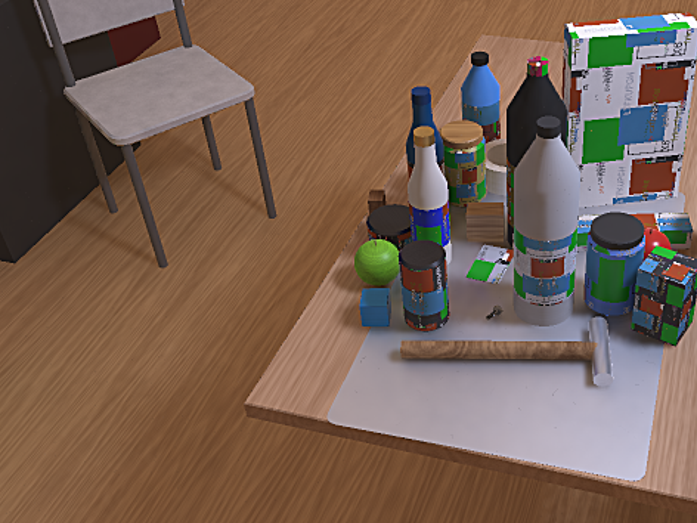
* **the bottle @ x=545, y=228 or the card @ x=491, y=263 farther away:** card
* **the surface at x=58, y=460 or the block @ x=375, y=306 farther away:** surface at x=58, y=460
* **the can @ x=424, y=285 or the surface at x=42, y=495 farther away:** surface at x=42, y=495
* **the block @ x=375, y=306 to the can @ x=424, y=285 straight line (m):** 0.09
* **the surface at x=647, y=25 camera distance (m):** 1.32
